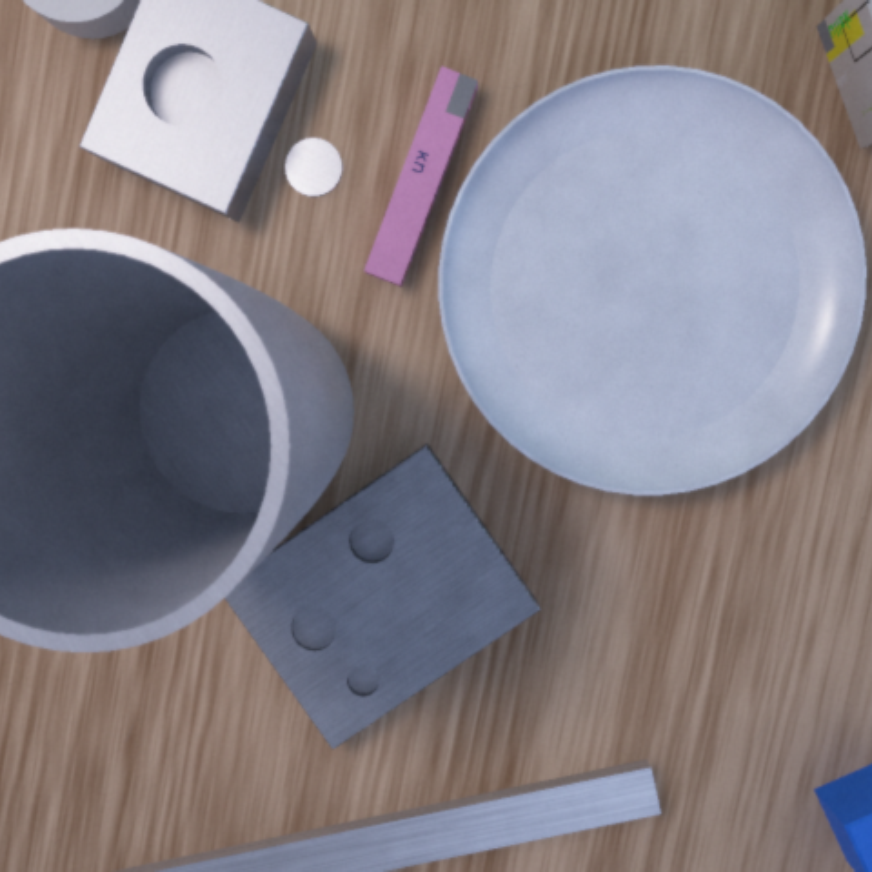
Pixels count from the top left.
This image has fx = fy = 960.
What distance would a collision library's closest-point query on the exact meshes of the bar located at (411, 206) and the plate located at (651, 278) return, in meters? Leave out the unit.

0.011

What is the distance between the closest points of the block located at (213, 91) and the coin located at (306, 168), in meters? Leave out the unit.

0.008

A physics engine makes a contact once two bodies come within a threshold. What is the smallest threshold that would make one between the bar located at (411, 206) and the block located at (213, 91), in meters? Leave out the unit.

0.052

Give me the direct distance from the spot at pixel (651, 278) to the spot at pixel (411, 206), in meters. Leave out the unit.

0.102

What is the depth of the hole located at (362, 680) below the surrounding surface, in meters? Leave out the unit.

0.004

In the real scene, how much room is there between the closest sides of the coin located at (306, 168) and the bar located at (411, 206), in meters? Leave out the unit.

0.024

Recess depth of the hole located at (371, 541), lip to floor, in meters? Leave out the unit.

0.006

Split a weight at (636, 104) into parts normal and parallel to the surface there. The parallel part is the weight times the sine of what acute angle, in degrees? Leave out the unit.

26

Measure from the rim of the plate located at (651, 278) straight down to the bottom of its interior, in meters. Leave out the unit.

0.014

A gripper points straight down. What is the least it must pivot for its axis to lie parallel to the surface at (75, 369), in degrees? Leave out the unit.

2

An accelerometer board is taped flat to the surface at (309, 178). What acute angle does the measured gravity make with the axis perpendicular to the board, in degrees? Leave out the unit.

0

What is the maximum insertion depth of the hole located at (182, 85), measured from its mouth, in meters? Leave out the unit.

0.010

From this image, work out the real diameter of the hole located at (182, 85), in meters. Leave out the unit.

0.031

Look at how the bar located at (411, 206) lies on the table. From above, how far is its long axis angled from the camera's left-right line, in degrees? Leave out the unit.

69

